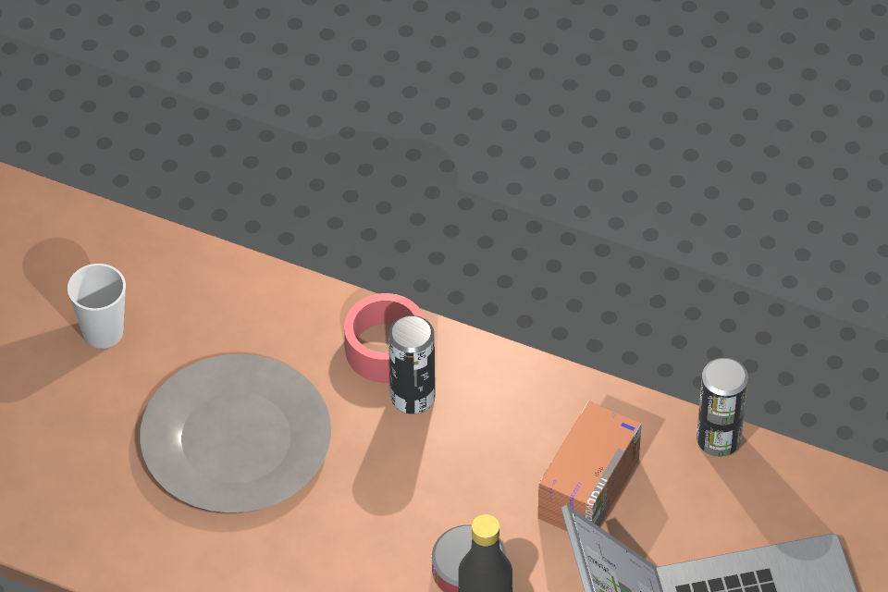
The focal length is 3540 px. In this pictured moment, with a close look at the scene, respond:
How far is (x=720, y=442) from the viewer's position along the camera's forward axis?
4.13 metres

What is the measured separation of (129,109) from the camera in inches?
221.79

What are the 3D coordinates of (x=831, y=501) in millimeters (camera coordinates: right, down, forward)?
(450, 239, 4120)

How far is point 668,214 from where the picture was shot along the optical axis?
550.2 centimetres

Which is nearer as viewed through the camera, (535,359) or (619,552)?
(619,552)

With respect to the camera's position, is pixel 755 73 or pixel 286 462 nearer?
pixel 286 462

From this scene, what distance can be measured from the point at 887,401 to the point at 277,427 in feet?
4.60

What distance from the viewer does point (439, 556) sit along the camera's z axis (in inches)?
158.98

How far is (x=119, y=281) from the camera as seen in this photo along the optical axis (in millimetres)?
4214

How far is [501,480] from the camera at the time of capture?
4.14m

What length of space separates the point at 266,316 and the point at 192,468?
0.774 feet

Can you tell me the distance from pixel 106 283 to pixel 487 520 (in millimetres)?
656

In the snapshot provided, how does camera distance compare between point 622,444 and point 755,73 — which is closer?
point 622,444

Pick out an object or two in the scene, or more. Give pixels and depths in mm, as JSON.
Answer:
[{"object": "can", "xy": [412, 364], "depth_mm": 4110}, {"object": "cup", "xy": [99, 303], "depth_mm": 4263}]

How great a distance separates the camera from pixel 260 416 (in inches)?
165.00

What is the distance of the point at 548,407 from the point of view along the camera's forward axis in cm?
420.1

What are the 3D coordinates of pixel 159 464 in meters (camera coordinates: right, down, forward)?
(-0.332, 0.197, 4.141)

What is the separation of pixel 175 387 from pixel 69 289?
0.556 feet
